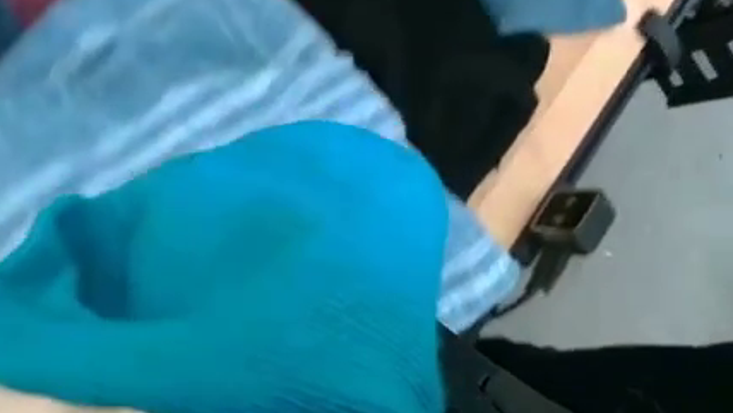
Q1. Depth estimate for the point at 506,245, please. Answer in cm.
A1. 44.5

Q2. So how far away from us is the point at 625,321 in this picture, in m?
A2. 1.873

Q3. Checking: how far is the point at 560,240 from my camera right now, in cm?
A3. 43.2

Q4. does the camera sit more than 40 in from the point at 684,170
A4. Yes.

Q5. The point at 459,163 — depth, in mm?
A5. 400

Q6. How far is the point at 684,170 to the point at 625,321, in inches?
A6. 23.6

